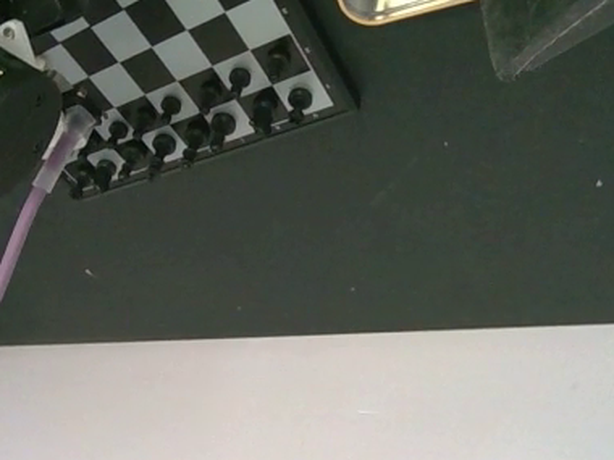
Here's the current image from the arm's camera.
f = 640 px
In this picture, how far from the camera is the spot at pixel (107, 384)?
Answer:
82.8 cm
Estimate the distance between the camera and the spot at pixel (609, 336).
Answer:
67.3 cm
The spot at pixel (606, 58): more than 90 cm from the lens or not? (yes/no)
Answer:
No
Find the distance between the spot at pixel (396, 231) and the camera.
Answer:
58.0 cm
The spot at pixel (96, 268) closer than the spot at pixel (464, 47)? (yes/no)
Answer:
No
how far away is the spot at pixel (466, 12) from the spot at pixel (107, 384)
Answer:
65.4 cm
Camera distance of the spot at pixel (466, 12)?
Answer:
41.5 cm
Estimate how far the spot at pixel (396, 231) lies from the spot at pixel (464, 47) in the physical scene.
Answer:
19.2 cm
